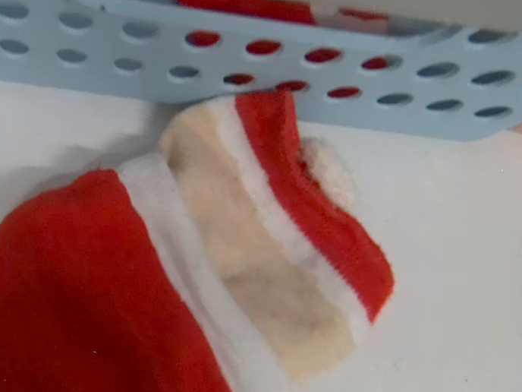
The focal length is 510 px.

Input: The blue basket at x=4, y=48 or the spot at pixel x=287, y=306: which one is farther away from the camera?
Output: spot at pixel x=287, y=306
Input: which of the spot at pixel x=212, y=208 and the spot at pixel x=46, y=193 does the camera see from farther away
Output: spot at pixel x=212, y=208
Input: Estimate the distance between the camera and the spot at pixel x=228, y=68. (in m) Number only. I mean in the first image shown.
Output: 0.137
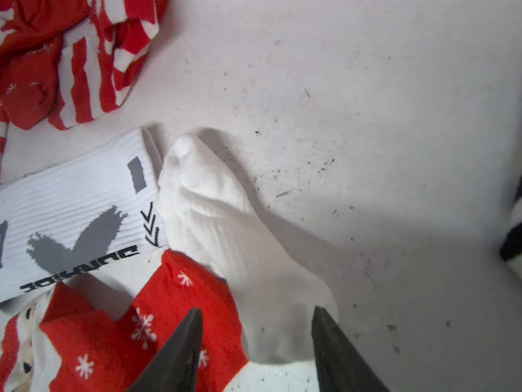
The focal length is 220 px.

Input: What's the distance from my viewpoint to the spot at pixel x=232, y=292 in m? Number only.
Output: 0.108
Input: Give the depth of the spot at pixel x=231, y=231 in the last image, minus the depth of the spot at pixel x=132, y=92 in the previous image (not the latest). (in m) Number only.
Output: -0.027
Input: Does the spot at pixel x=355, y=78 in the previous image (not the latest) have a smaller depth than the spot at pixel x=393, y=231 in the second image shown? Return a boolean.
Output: false
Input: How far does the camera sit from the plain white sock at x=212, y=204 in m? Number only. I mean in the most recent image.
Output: 0.130
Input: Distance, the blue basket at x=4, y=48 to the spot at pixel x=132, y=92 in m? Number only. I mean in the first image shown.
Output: 0.039
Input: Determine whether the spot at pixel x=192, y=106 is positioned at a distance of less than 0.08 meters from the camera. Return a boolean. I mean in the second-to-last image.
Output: false
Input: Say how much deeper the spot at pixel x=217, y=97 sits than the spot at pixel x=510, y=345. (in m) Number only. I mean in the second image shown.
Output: 0.053
